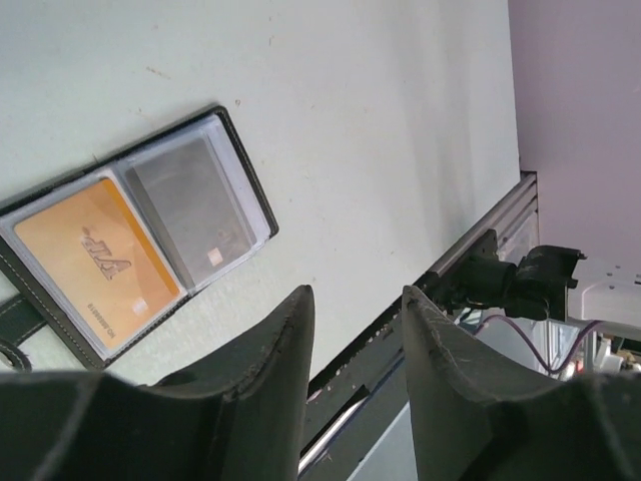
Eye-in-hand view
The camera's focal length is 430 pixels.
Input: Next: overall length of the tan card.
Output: ~84 mm.
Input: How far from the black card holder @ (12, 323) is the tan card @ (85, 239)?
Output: ~53 mm.
